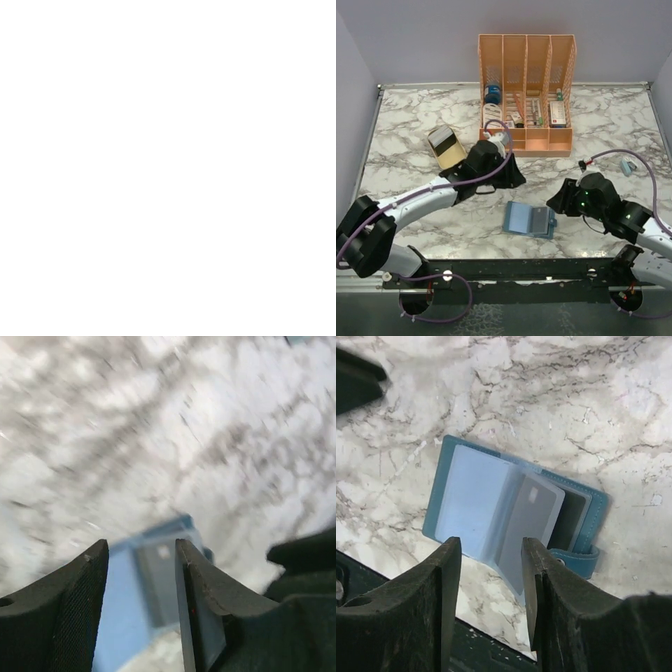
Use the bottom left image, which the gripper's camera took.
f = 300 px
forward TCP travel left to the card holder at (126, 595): 2.9 cm.
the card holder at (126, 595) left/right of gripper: Left.
